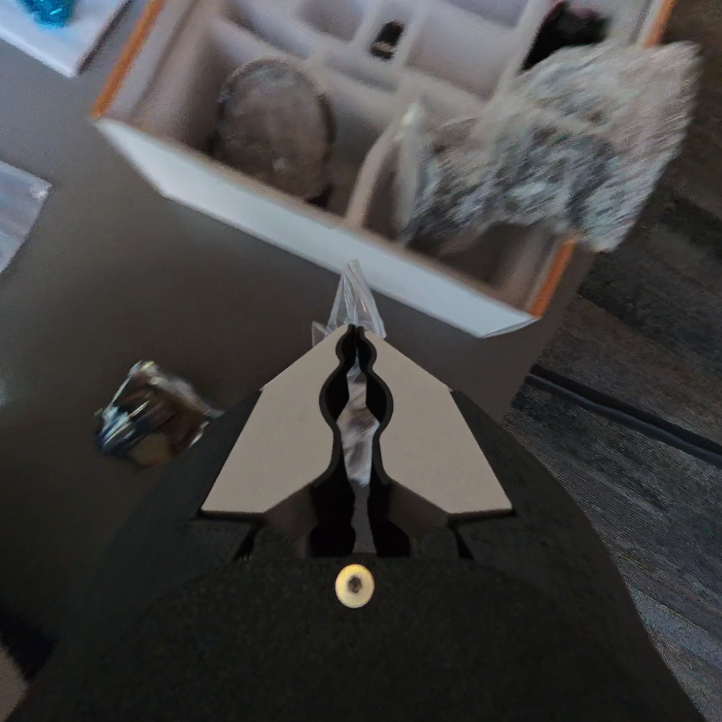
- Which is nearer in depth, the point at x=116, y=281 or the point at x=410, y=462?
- the point at x=410, y=462
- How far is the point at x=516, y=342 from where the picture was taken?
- 30.4 centimetres
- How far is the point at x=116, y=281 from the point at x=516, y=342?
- 37.4 centimetres
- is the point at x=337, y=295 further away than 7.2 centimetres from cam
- yes
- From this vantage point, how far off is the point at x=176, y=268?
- 29.8 centimetres
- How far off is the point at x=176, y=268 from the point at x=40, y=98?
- 20.6 centimetres
